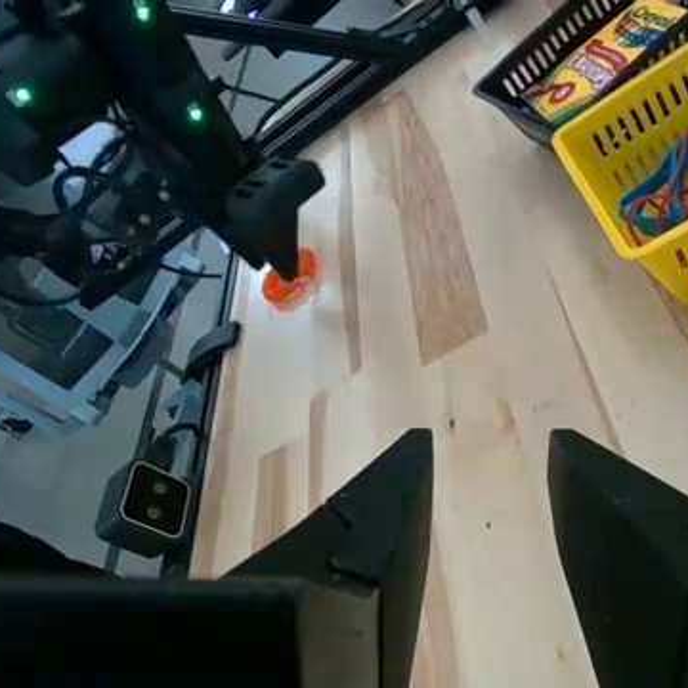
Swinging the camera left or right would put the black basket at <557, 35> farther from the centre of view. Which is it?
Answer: Left.
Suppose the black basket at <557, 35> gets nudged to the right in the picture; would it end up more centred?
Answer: No.
